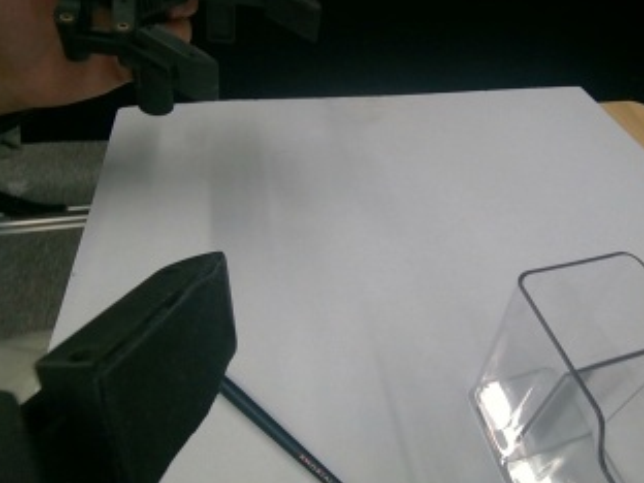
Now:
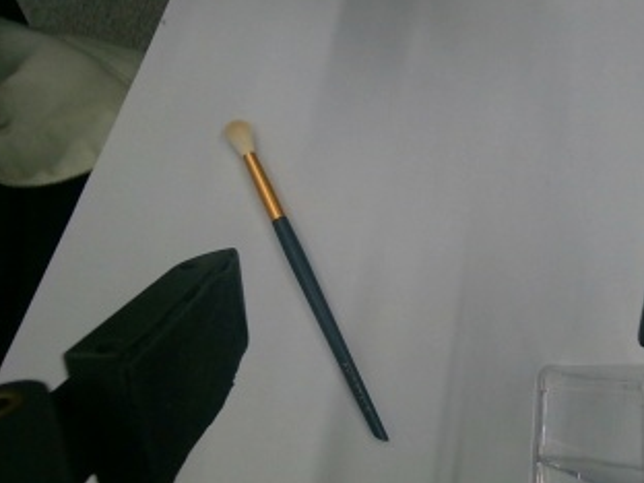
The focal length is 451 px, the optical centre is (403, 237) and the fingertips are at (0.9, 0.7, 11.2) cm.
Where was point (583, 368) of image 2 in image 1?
[503, 376]
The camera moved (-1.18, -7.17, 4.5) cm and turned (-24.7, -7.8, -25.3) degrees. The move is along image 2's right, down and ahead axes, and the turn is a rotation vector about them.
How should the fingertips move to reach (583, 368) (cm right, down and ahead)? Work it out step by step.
In image 1: (503, 376)
Lens distortion: small
With the camera's turn undone = (503, 376) rotated by (24.7, 7.8, 25.3) degrees = (535, 226)
Shift in y = 226 - 368 = -142 px
Pixels from centre = 226 - 237 = -11 px
Depth = (focal length · move down - pixels from centre · move ahead) / shift = (451 · (-7.17) - (-11) · 4.5) / (-142) = (-3233.67 - (-49.5)) / (-142) = -3184.17 / (-142) = 22.4 cm
Right of the camera = (x - centre x) · depth / focal length = (583 - 403) · 22.4 / 451 = 8.9 cm
Down from the camera = (y - centre y) · depth / focal length = (368 - 237) · 22.4 / 451 = 6.5 cm
Offset = (right, down, depth) - fingertips = (8.9, 6.5, 22.4) - (0.9, 0.7, 11.2) = (8.0, 5.8, 11.2) cm
Between the fingers? no
